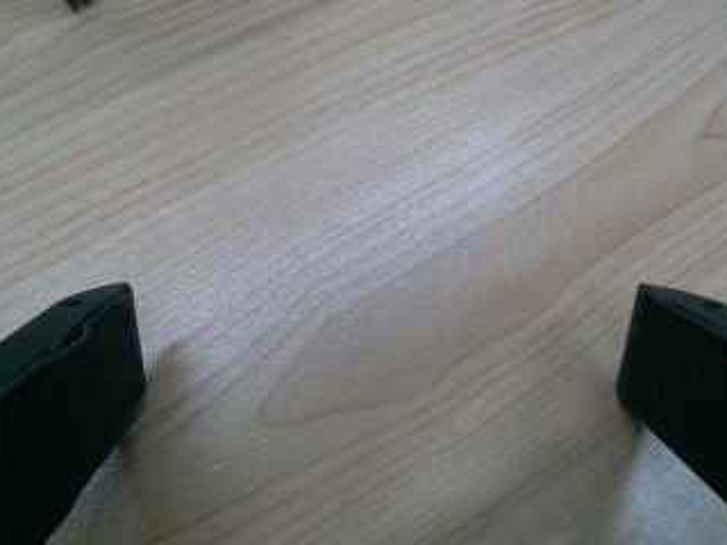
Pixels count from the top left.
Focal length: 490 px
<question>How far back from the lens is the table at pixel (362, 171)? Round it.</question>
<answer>12 cm.</answer>
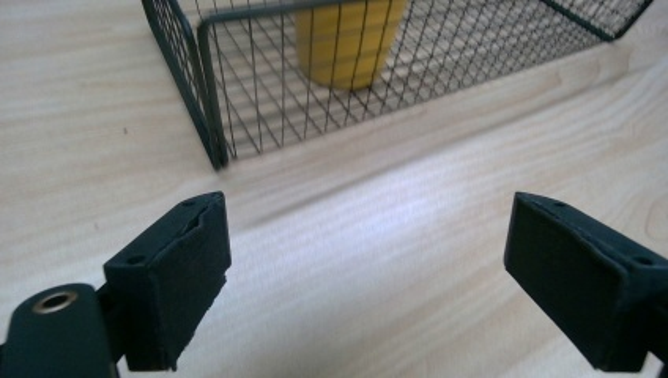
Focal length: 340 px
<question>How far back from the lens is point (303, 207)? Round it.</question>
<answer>17 cm.</answer>
